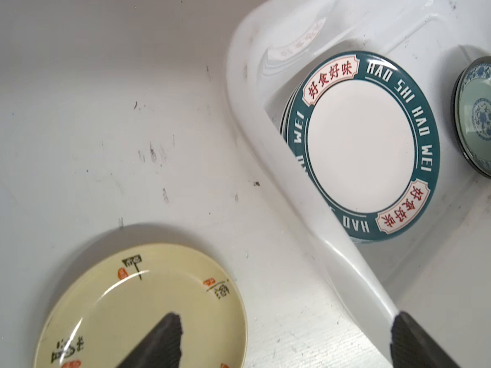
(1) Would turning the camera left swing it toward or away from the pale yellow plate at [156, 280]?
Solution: toward
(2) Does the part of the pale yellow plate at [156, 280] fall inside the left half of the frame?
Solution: yes
